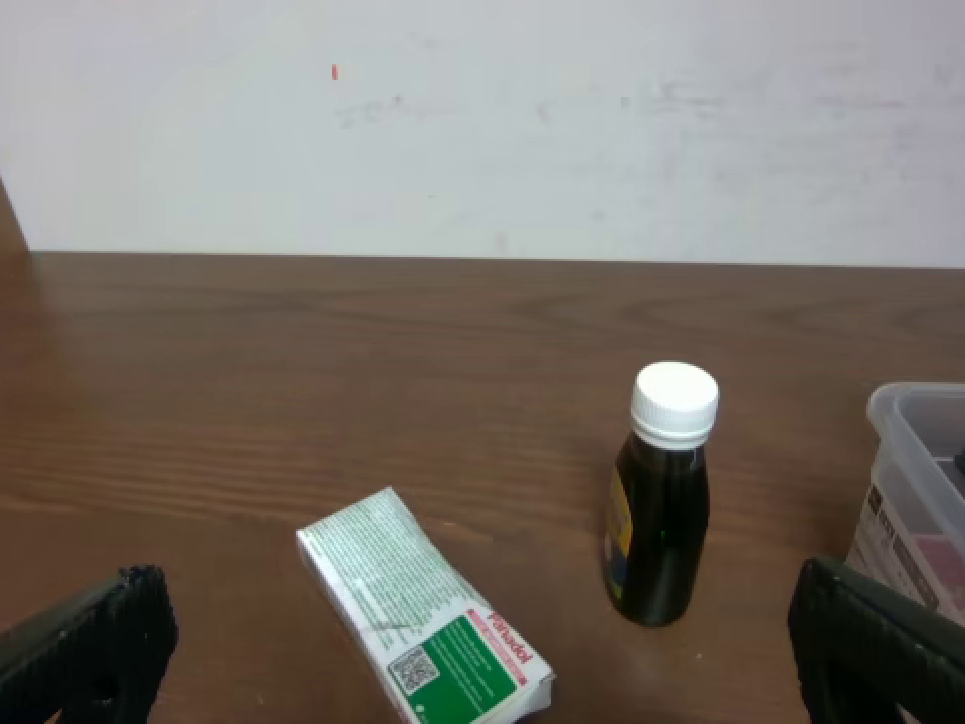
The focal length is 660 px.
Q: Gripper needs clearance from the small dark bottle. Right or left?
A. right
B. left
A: B
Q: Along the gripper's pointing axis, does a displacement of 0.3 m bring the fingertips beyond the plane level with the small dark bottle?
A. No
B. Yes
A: B
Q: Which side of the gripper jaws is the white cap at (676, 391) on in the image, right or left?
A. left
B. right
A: B
